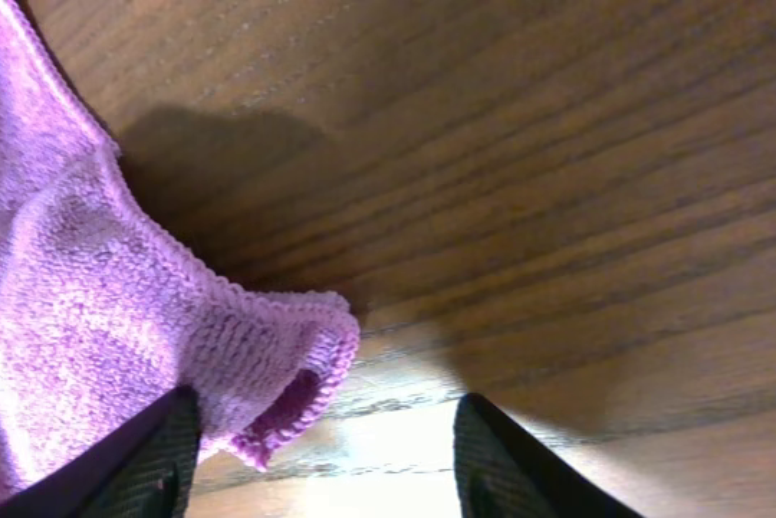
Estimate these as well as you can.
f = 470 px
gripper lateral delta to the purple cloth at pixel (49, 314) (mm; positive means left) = 64
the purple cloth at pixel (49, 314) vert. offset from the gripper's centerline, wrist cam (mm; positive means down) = -14
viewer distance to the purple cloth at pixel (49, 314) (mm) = 108
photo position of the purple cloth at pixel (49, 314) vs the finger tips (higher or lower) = higher
